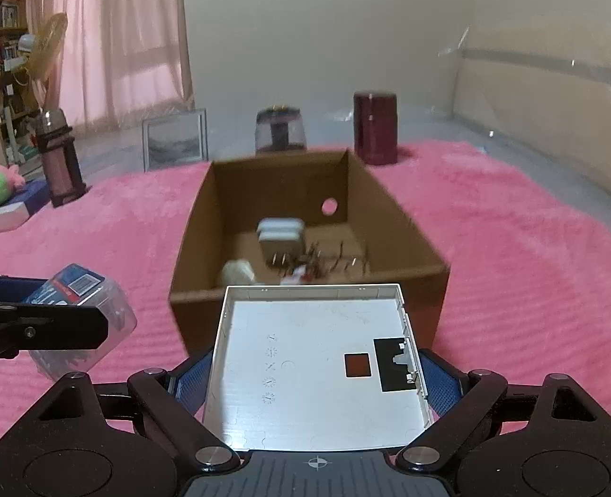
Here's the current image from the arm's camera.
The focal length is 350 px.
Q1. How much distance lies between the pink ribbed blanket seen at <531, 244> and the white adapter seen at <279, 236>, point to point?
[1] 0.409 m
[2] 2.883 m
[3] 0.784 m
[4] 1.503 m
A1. 1

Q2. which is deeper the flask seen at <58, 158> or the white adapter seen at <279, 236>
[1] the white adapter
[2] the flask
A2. 2

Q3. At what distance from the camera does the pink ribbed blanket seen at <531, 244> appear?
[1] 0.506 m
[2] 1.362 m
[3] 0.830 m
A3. 1

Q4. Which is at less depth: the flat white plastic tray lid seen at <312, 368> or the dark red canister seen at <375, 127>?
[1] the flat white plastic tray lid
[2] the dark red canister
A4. 1

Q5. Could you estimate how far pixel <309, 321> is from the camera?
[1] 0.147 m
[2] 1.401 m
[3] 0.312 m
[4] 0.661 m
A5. 1

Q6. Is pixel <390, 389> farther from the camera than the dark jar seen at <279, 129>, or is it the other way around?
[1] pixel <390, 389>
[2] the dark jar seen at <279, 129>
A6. 2

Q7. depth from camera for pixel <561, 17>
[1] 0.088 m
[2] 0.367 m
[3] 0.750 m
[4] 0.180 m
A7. 3

